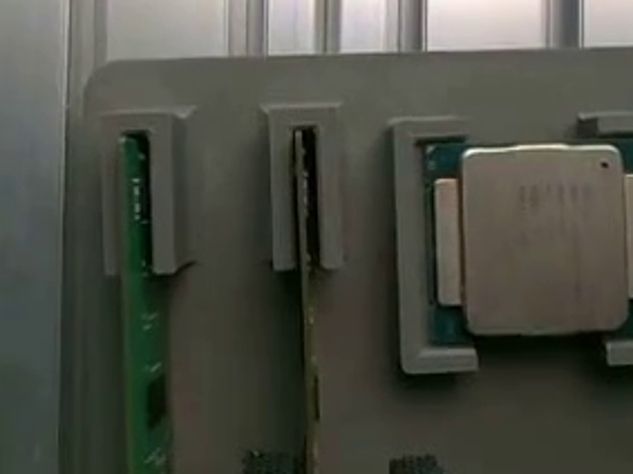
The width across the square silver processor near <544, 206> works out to four centimetres.
